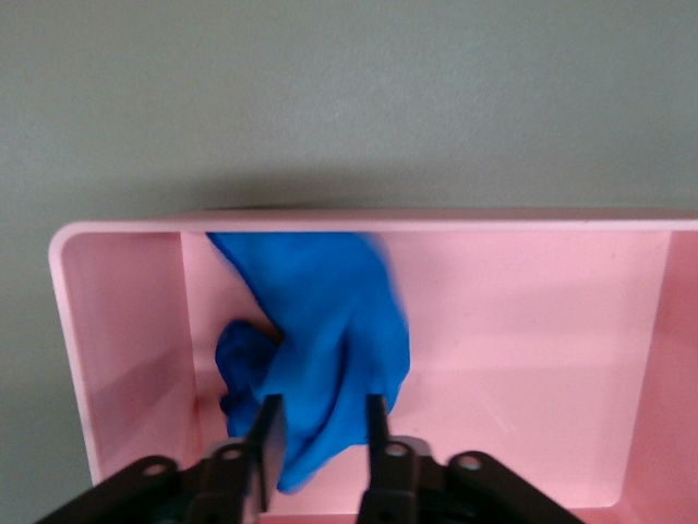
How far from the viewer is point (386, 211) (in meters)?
0.23

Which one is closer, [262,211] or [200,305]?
[262,211]

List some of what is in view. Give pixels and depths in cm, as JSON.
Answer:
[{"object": "blue cloth", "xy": [316, 349], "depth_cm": 21.7}]

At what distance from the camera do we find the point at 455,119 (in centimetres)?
23.6

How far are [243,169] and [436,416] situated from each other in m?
0.20

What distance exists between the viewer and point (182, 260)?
0.26 m

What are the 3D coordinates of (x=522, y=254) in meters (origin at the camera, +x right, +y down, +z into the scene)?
(0.104, -0.005, 0.257)

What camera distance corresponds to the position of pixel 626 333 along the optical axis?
10.67 inches

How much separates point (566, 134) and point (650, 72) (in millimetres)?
54

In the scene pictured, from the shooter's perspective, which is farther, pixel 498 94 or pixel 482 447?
pixel 482 447

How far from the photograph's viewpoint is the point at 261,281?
23.4 centimetres

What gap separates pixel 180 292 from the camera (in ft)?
0.83

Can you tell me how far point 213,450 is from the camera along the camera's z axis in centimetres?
11.9

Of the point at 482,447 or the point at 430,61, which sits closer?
the point at 430,61

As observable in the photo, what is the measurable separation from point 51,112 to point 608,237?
0.33m

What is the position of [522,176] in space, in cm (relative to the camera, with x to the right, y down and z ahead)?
(10.0, -5.1, 24.5)

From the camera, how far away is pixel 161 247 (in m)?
0.23

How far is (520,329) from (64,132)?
29.4cm
